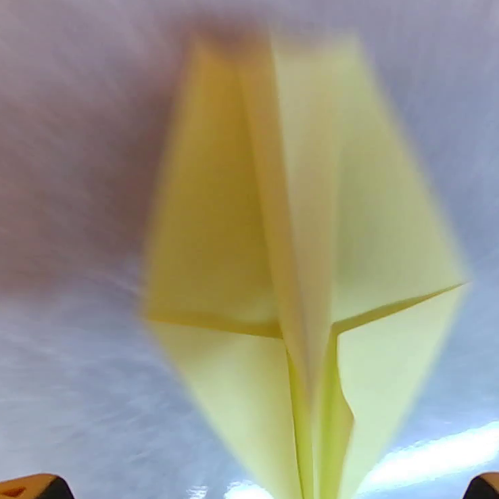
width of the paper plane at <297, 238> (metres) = 0.118
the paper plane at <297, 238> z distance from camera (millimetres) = 162
